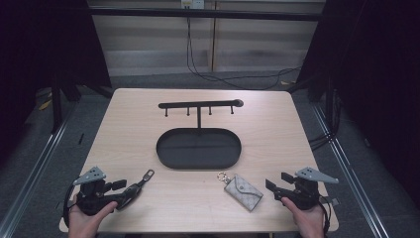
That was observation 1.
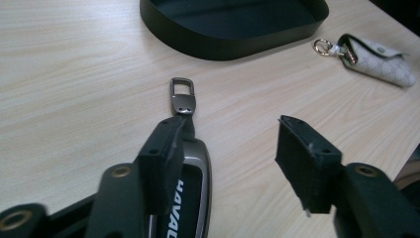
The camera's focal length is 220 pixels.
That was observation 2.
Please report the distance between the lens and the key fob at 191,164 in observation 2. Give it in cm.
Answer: 14.0 centimetres
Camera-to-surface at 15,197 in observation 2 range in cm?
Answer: 12.0 centimetres
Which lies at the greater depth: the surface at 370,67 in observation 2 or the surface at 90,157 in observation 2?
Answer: the surface at 370,67 in observation 2
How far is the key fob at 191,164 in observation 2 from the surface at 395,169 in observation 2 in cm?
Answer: 22.0 centimetres
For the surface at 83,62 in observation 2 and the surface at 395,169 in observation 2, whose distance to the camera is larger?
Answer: the surface at 395,169 in observation 2
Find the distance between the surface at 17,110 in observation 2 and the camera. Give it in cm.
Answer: 14.5 centimetres
